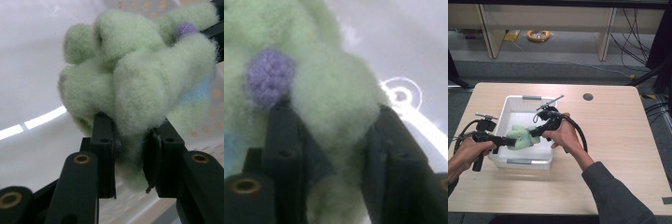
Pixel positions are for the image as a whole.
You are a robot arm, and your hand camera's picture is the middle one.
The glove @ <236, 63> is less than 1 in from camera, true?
no
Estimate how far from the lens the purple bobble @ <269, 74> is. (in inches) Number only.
3.5
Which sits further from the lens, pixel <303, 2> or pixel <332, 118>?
pixel <303, 2>
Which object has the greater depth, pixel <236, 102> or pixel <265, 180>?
pixel <236, 102>
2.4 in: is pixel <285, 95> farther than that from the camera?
yes
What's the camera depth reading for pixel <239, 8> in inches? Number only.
3.9
